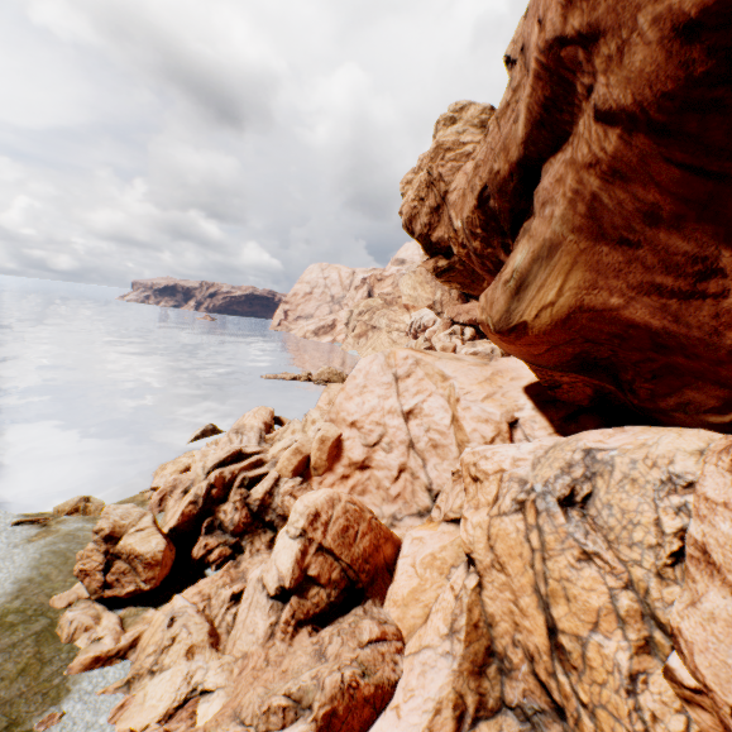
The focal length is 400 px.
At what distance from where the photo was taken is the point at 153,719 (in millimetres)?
11294

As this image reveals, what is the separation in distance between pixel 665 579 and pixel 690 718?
2283mm

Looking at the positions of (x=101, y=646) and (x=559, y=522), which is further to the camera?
(x=101, y=646)

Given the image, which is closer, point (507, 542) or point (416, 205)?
point (507, 542)

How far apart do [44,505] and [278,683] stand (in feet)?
63.4

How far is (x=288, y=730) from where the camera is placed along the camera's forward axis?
9877mm

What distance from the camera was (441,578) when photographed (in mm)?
12881

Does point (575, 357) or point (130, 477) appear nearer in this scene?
point (575, 357)

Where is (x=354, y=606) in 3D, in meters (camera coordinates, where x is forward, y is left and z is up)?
(12.94, 0.34, -7.63)

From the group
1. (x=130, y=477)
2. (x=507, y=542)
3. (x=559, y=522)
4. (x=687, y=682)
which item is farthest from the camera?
(x=130, y=477)

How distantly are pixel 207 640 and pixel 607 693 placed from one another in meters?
11.1

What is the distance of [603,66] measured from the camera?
6.93 m

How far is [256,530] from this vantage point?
1830 cm

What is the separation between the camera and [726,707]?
20.9ft

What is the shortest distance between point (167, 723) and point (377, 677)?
5896 millimetres

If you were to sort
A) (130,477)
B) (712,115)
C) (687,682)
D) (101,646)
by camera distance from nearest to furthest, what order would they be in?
(712,115), (687,682), (101,646), (130,477)

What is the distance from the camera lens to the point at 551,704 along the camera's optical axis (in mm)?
9257

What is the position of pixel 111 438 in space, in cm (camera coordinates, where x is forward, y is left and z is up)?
(3285, 2017, -573)

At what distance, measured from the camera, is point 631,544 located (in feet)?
26.3

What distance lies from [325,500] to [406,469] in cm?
498

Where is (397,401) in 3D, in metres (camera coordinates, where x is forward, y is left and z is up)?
(17.96, -1.44, -1.57)

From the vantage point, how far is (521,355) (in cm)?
1269

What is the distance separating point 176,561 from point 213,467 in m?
4.06
